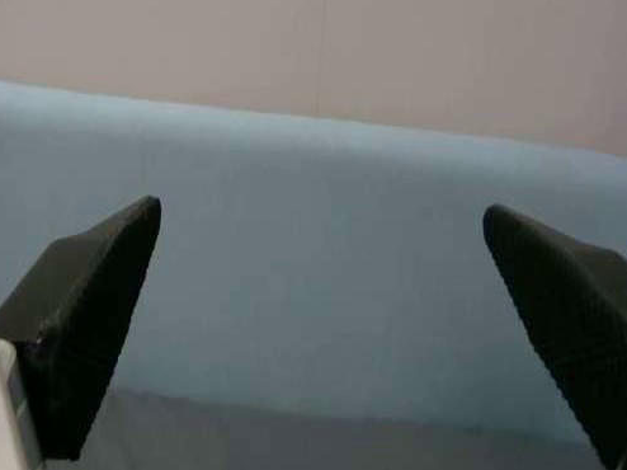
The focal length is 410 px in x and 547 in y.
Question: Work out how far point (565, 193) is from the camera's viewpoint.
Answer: 14.4 inches.

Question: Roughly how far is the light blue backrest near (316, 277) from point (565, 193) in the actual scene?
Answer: 8.7 inches.

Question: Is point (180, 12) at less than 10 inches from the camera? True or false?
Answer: False.

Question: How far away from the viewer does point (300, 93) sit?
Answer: 17.8 inches.

